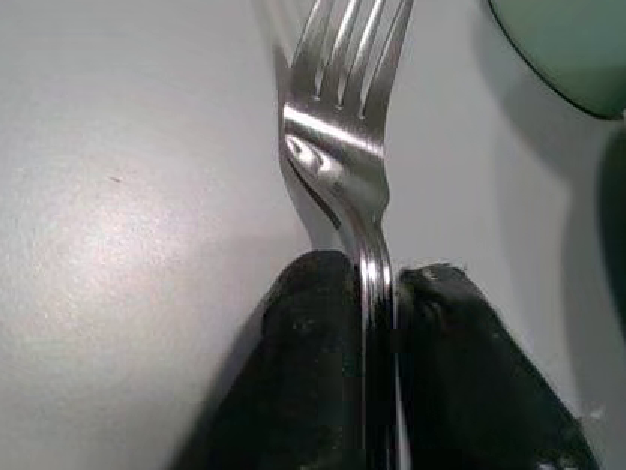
* **camera-to-spot at column 562, row 14 distance (centimetres):** 19.4
* **range to the spot at column 174, row 209 (centimetres):** 10.9
* **camera-nearest of the spot at column 99, row 216 and the spot at column 329, row 126:** spot at column 99, row 216
* **the spot at column 117, row 458 camera depth (centimetres):** 8.5
